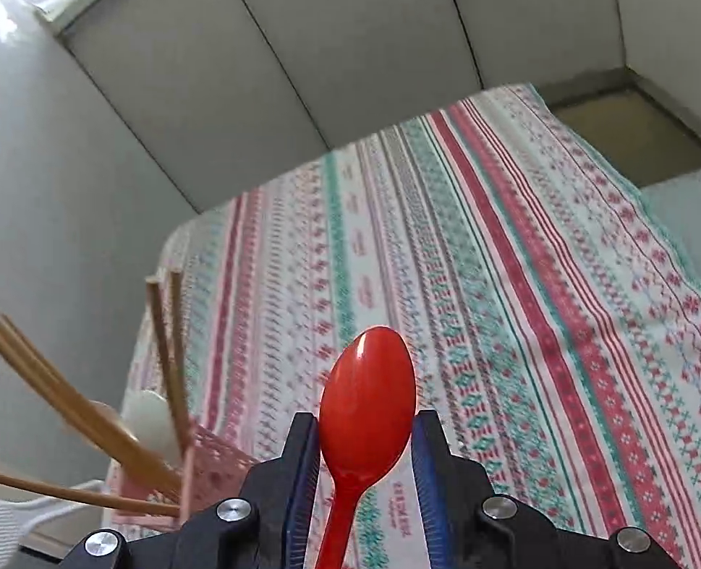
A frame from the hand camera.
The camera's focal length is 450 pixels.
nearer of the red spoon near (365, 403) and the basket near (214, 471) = red spoon
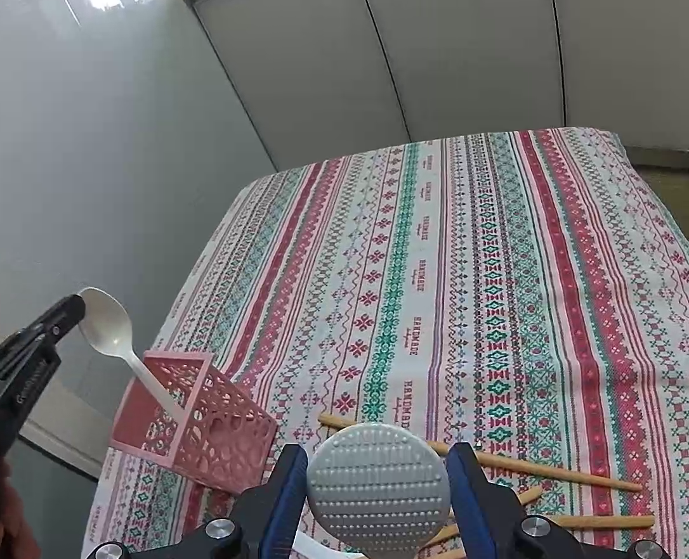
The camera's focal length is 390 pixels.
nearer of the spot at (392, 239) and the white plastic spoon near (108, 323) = white plastic spoon near (108, 323)
